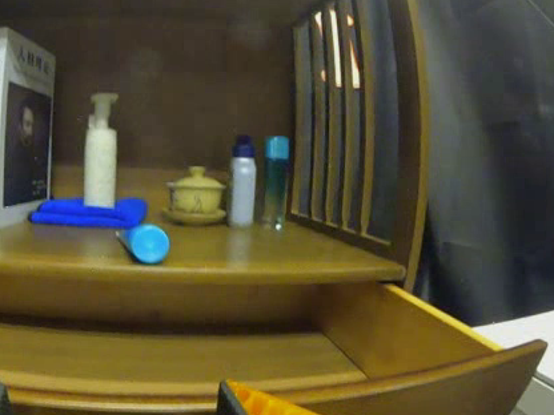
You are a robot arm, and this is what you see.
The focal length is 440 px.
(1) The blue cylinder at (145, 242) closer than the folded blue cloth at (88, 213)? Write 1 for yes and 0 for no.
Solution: 1
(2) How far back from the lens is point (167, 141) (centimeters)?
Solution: 67.1 centimeters
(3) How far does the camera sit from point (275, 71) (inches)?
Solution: 28.1 inches
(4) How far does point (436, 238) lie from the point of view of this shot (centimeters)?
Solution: 129.5 centimeters
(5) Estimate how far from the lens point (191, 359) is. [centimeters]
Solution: 39.2 centimeters
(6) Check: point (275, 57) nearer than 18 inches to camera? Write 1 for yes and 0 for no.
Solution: 0
